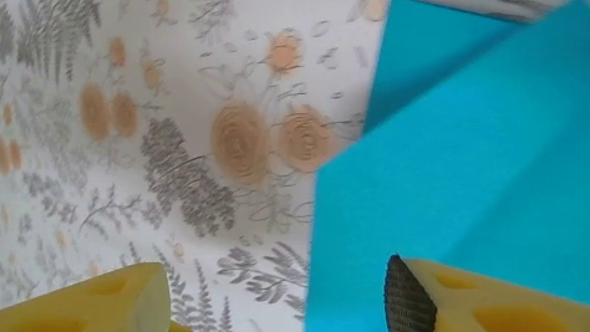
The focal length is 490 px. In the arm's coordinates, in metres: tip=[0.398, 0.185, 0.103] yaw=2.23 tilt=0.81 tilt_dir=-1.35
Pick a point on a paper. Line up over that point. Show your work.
Paper: pixel (496, 184)
Where the gripper would land: (452, 186)
Error right in the image: about 0.012 m
Error up in the image: about 0.002 m
Image right, in the arm's axes = (cos(yaw), sin(yaw)) = (cos(2.23), sin(2.23)) = (-0.612, 0.790)
Image up, in the arm's axes = (-sin(yaw), cos(yaw)) = (-0.790, -0.612)
Move = error right * image right + error up * image up = 0.012 * (-0.612, 0.790) + 0.002 * (-0.790, -0.612) = (-0.009, 0.008) m
Goal = tip + move = (0.398, 0.185) + (-0.009, 0.008) = (0.389, 0.193) m
Length of the move = sqrt((-0.009)^2 + 0.008^2) = 0.012 m
Lined up to begin with (within 0.02 m)? 0.012 < 0.02, so yes
